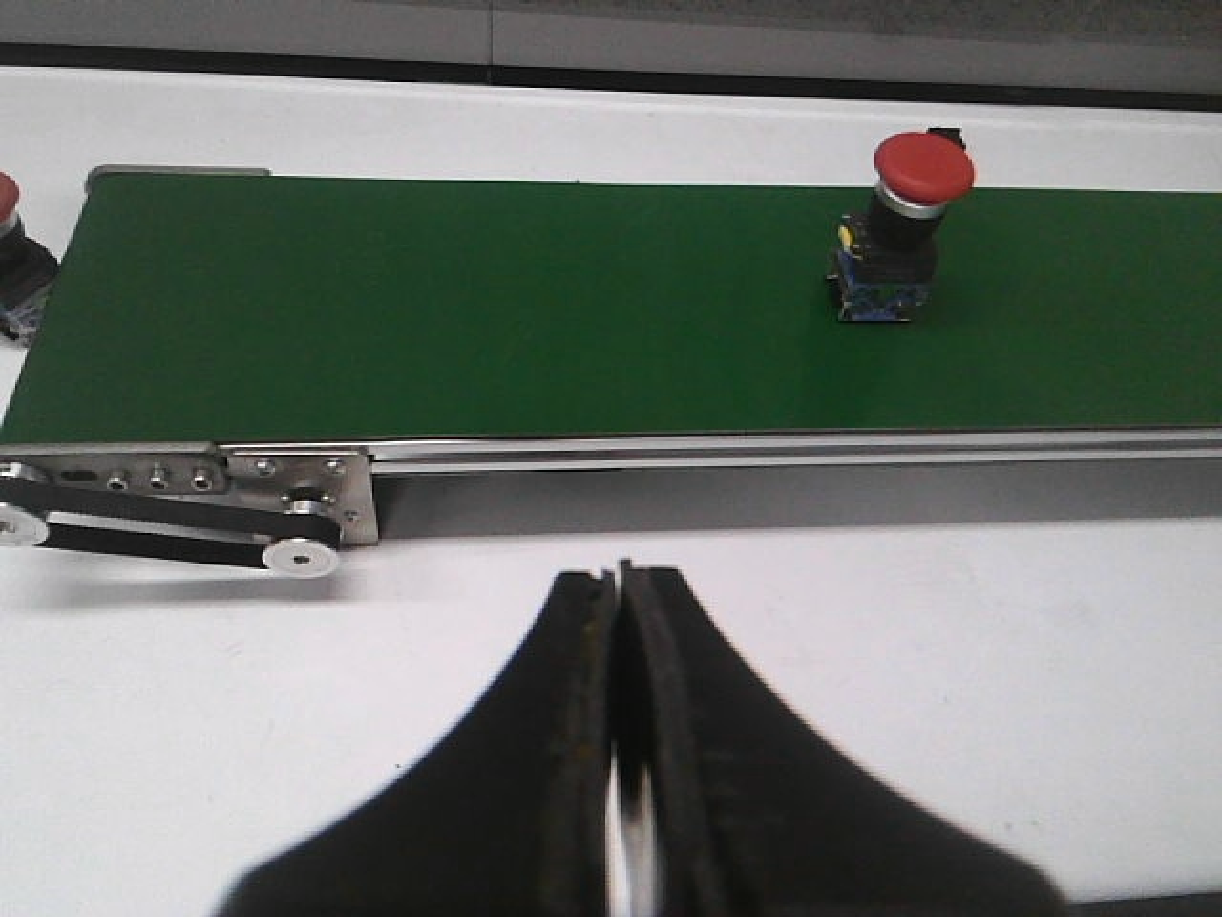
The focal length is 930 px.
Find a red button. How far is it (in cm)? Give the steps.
Position in the image: (923, 167)
Edge pixels: (877, 168), (972, 168)
Size in pixels = 972 - 877 = 95 px
True size ~ 3.6 cm
Distance from the camera = focal length * true size / size in pixels = 930 * 3.6 / 95 = 35.2 cm
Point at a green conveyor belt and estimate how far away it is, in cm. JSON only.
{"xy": [226, 306], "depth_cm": 37.7}
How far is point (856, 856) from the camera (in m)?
0.061
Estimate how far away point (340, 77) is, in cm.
59.0
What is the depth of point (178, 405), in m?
0.345
